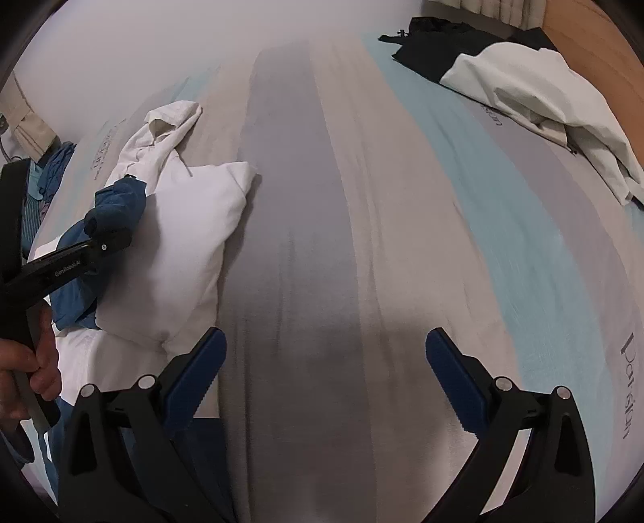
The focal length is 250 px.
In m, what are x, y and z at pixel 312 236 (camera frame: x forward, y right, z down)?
(0.251, -0.017, -0.027)

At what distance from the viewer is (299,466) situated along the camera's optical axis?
14.5cm

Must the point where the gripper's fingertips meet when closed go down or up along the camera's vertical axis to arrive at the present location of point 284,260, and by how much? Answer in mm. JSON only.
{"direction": "up", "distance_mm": 38}

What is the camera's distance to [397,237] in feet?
0.79

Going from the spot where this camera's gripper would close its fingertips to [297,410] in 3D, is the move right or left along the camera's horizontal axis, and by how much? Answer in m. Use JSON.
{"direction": "left", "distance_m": 0.026}

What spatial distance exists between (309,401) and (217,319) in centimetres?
11.7

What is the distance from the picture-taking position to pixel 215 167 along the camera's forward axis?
276 millimetres

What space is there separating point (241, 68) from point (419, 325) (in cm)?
70.1

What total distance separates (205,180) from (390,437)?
0.32 metres

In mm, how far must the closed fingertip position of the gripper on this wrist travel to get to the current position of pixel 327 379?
75

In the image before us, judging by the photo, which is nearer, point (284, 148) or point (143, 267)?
point (143, 267)

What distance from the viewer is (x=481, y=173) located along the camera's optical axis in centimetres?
27.0

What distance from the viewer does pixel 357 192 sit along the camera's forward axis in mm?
272

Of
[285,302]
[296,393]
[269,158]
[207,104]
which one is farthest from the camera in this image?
[207,104]

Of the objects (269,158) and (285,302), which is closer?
(285,302)

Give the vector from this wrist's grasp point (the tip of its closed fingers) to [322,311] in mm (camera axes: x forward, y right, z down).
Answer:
(83, -7, 6)

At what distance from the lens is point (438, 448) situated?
13.6 centimetres

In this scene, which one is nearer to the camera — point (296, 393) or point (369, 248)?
point (296, 393)

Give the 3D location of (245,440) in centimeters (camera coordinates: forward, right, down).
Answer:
(15.8, -6.9, 14.8)

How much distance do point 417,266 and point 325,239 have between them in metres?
0.09

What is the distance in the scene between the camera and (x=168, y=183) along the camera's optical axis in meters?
0.29

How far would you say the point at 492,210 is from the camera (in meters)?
0.24

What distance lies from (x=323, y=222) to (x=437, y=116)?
28.5cm

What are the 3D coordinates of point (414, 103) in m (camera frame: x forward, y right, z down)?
(0.352, 0.149, -0.280)

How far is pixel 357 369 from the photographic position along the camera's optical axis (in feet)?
0.59

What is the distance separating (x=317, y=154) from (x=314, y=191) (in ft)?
0.22

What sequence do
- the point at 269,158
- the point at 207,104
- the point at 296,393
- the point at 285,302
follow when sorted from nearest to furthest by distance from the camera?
the point at 296,393 → the point at 285,302 → the point at 269,158 → the point at 207,104
